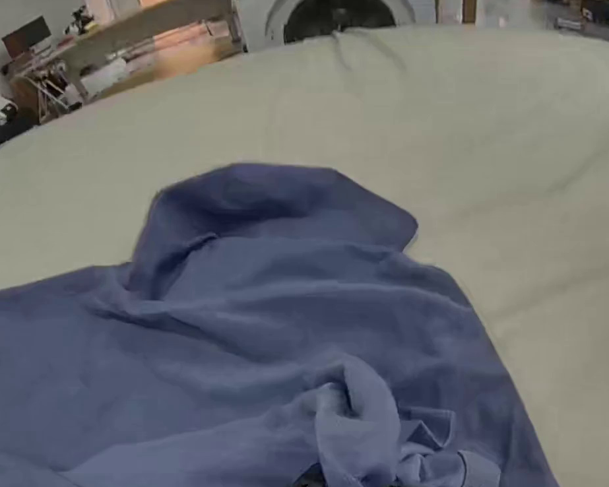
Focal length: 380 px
In this photo, does the spot at pixel (549, 145) lie less than 100 millimetres from the point the shot was taken from?

Nope.

Find the depth of the spot at pixel (224, 368). (Unit: mm)

176

What is the distance between the camera and the spot at pixel (569, 387)? (Unit: mm)

137

Out of the spot at pixel (84, 144) and the spot at pixel (254, 58), which is closer in?

spot at pixel (84, 144)

How do the spot at pixel (569, 344) and the spot at pixel (123, 148) compare, which is closer to the camera?

spot at pixel (569, 344)

In the actual world, the spot at pixel (123, 148) is how far from the spot at pixel (549, 145)? (Unit: mm)

494

How much distance lies between the spot at pixel (569, 344) and the spot at pixel (224, 368), point to point? (Unit: mm)

176

